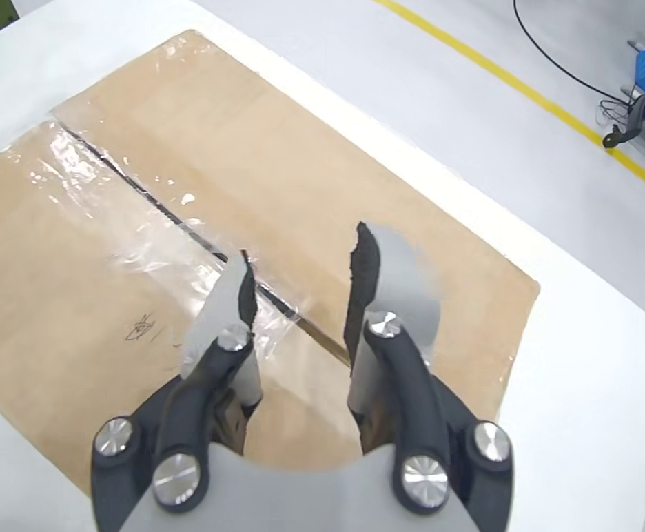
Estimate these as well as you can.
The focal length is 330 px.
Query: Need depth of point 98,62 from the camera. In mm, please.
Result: 383 millimeters
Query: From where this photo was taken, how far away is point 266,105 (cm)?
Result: 21.8 centimeters
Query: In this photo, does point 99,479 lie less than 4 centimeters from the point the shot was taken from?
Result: no
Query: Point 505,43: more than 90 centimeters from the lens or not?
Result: yes
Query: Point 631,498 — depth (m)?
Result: 0.360 meters
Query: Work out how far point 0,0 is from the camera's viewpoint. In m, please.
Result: 0.517 meters
